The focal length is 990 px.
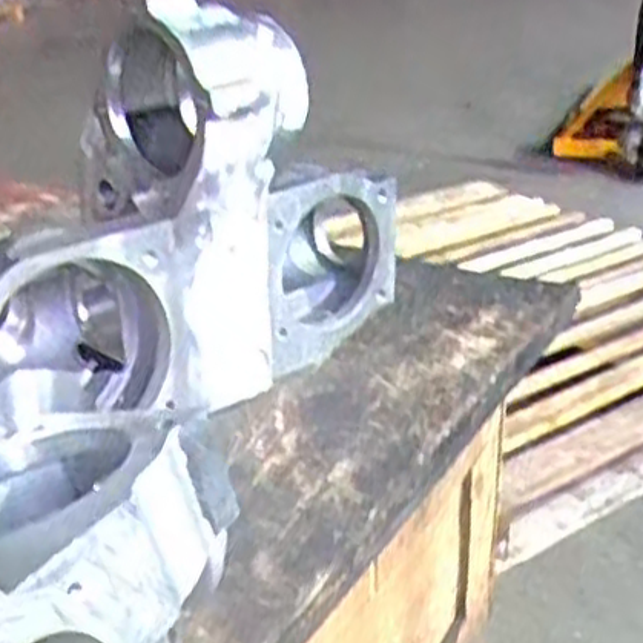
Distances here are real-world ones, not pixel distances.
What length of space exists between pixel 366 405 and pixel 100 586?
474 millimetres

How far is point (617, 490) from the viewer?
68.57 inches

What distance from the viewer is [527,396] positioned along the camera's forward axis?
1792 millimetres

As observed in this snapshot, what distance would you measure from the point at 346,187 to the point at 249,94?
244mm

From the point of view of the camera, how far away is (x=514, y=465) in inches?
62.94

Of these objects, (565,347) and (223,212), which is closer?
(223,212)

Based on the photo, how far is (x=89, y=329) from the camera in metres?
0.855

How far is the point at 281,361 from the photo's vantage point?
91.3 cm

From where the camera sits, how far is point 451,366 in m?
0.953

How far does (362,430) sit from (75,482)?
31.6 cm

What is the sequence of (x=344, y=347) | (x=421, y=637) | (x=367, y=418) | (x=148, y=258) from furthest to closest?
1. (x=421, y=637)
2. (x=344, y=347)
3. (x=367, y=418)
4. (x=148, y=258)

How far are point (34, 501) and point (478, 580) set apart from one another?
2.952ft

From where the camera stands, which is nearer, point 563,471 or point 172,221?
point 172,221

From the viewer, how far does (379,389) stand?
90.2 centimetres

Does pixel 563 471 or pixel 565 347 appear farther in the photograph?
pixel 565 347

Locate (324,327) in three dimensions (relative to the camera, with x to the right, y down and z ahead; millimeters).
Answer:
(3, 6, 960)

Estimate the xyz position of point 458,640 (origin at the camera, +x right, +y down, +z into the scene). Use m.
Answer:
(0.180, 0.420, 1.280)

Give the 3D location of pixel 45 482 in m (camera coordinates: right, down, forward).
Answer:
(-0.160, 0.093, 0.566)

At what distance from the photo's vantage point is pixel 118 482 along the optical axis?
44.5 cm

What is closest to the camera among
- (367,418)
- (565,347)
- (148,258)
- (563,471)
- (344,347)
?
(148,258)

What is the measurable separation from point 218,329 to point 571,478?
0.941 metres

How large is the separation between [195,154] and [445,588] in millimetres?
740

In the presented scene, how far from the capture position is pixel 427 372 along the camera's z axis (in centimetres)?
94.3
